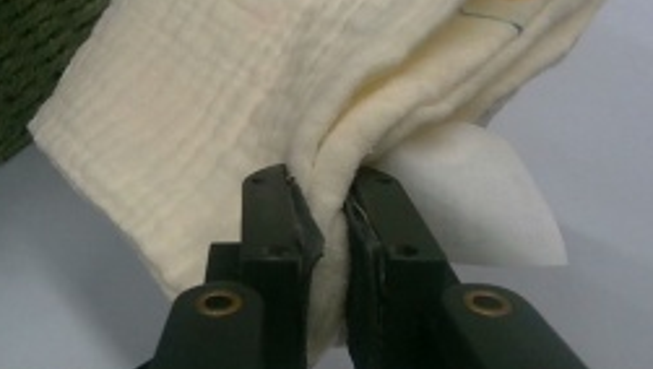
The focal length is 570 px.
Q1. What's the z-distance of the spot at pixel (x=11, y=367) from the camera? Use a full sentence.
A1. The depth at the spot at pixel (x=11, y=367) is 9 inches.

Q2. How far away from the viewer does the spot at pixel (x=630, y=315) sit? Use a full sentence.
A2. From the look of it, the spot at pixel (x=630, y=315) is 8 inches from the camera.

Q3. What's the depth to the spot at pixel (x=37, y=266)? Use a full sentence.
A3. The spot at pixel (x=37, y=266) sits 10 inches from the camera.

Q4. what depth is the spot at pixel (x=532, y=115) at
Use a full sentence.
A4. The image puts the spot at pixel (x=532, y=115) at a depth of 11 inches.

